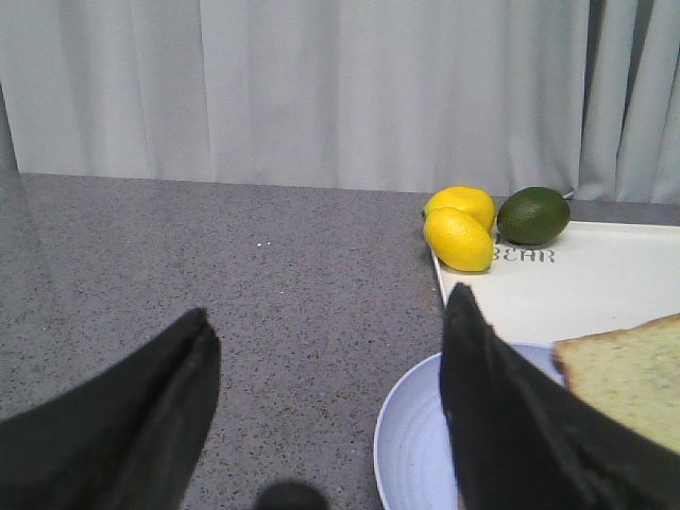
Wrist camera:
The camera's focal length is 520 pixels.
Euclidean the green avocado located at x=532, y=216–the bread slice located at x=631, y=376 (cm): 34.2
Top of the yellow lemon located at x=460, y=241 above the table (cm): 6.0
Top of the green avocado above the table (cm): 6.6
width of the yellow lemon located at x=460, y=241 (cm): 5.4
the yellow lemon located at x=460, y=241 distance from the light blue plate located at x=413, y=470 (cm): 26.2
